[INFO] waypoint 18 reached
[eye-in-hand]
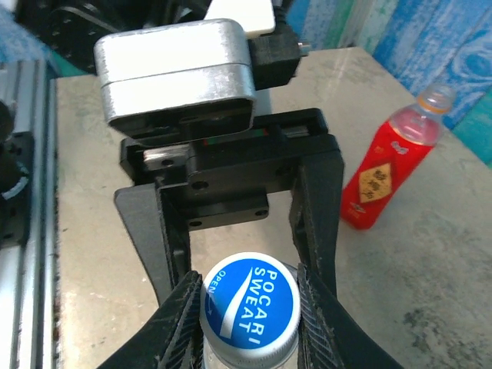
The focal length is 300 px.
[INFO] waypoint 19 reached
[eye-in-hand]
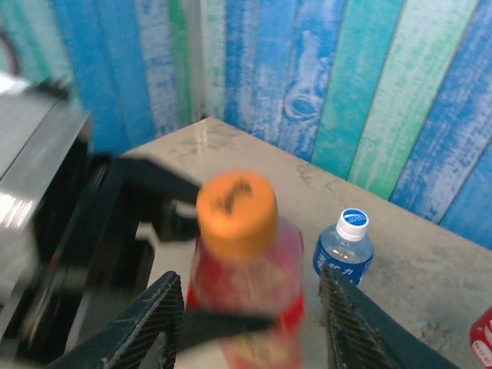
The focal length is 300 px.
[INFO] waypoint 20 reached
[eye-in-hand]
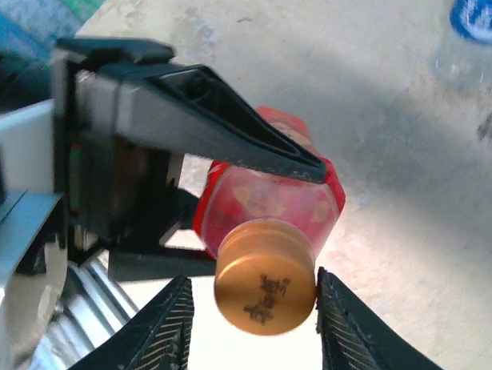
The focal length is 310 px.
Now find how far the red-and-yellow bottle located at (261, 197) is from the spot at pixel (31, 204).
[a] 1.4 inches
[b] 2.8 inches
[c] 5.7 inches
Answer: [b] 2.8 inches
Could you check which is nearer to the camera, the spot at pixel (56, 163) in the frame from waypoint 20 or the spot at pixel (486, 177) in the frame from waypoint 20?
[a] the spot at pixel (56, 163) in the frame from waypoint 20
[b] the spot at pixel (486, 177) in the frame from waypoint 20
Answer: [a] the spot at pixel (56, 163) in the frame from waypoint 20
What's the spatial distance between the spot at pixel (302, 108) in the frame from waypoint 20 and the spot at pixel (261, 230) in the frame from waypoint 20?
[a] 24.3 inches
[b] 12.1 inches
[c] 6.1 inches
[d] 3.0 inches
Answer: [b] 12.1 inches
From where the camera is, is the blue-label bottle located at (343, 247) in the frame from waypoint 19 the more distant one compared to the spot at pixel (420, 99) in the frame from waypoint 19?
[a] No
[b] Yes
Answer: [a] No
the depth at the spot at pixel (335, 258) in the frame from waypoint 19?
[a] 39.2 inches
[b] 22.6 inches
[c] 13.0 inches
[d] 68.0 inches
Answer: [c] 13.0 inches
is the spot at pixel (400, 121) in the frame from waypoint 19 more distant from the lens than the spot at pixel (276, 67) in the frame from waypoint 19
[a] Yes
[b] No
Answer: [b] No
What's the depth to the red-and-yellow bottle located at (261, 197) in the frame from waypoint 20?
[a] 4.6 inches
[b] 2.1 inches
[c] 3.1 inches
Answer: [a] 4.6 inches
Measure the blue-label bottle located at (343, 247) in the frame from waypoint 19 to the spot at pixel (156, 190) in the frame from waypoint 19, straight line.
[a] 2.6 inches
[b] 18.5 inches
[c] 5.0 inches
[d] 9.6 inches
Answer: [d] 9.6 inches
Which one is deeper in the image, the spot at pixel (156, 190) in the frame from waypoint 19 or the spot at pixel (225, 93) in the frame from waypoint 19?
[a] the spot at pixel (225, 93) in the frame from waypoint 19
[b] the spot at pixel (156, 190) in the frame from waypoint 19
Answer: [a] the spot at pixel (225, 93) in the frame from waypoint 19
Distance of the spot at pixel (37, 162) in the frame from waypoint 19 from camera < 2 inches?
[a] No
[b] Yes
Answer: [a] No
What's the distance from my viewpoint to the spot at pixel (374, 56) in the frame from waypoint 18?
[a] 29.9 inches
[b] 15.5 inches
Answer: [a] 29.9 inches
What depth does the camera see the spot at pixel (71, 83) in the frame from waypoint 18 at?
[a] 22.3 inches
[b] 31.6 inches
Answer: [a] 22.3 inches
